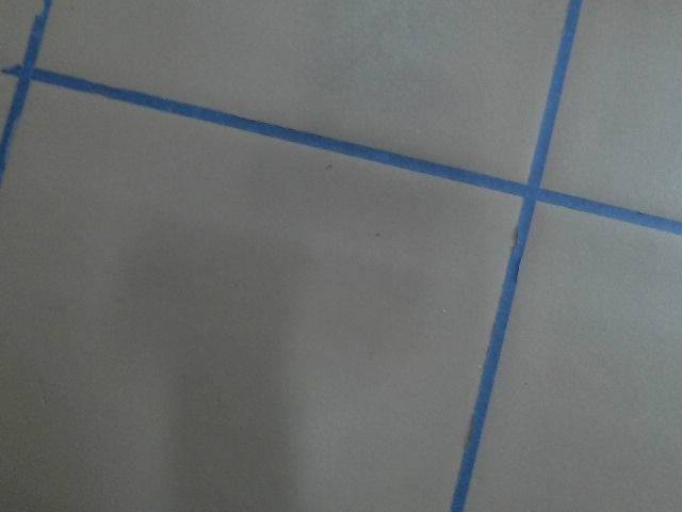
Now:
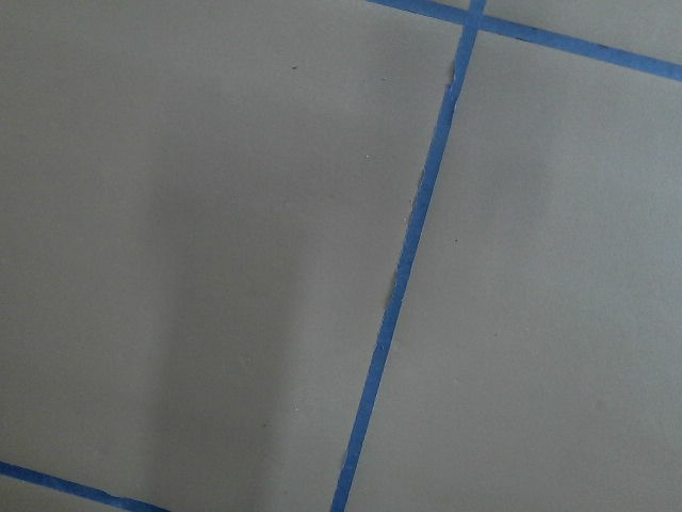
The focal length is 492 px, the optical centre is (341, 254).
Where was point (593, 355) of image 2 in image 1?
[650, 483]
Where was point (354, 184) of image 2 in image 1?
[433, 335]
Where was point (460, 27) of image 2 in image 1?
[521, 198]
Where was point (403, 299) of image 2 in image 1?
[480, 439]
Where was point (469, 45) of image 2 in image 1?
[529, 213]
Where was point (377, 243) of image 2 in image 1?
[456, 389]
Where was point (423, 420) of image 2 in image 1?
out of view
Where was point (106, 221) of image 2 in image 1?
[202, 376]
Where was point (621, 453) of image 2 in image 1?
out of view
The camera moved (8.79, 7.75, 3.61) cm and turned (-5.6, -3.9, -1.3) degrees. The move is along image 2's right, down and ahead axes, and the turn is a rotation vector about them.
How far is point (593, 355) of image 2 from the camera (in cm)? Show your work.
In image 1: (650, 483)
Lens distortion: small
With the camera's turn undone = (650, 483) rotated by (5.6, 3.9, 1.3) degrees = (680, 443)
Parallax in y = 443 - 355 = 88 px
Pixels from centre = 443 - 254 = 189 px
Depth = (focal length * move down - pixels from centre * move ahead) / parallax = (492 * 7.75 - 189 * 3.61) / 88 = (3813 - 682.29) / 88 = 3130.71 / 88 = 35.6 cm
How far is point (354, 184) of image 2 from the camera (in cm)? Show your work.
In image 1: (433, 335)
Lens distortion: small
With the camera's turn undone = (433, 335) rotated by (5.6, 3.9, 1.3) degrees = (466, 290)
Parallax in x = 466 - 354 = 112 px
Pixels from centre = 466 - 341 = 125 px
Depth = (focal length * move right - pixels from centre * move ahead) / parallax = (492 * 8.79 - 125 * 3.61) / 112 = (4324.68 - 451.25) / 112 = 3873.43 / 112 = 34.6 cm
